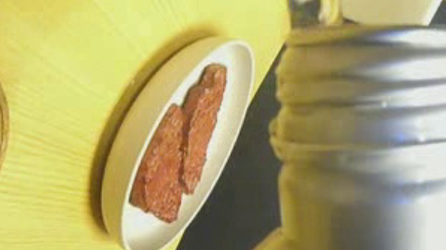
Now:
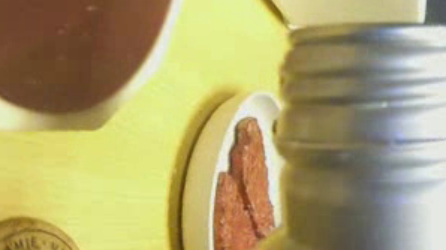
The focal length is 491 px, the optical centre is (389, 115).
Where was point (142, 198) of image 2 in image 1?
[86, 97]
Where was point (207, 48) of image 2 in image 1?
out of view
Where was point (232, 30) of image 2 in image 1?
out of view
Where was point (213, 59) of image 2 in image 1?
out of view
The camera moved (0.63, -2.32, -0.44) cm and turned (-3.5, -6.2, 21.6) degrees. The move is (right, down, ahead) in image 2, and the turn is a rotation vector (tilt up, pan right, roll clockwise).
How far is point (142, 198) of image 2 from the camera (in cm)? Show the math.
Match in image 1: (86, 97)
Lens distortion: too large to triangulate
Depth ≈ 24.9 cm
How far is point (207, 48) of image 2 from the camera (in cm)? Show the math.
Match in image 1: out of view, so can't triangulate
Depth ≈ 33.3 cm
